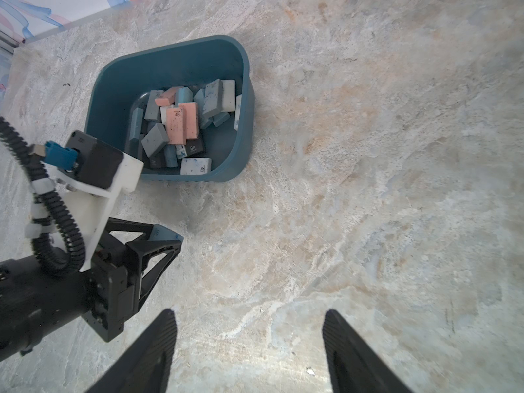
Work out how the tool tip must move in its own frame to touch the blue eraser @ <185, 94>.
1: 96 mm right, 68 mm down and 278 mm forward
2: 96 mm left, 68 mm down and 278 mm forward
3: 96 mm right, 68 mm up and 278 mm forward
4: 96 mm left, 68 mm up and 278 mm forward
4
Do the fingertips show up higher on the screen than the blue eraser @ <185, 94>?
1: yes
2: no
2
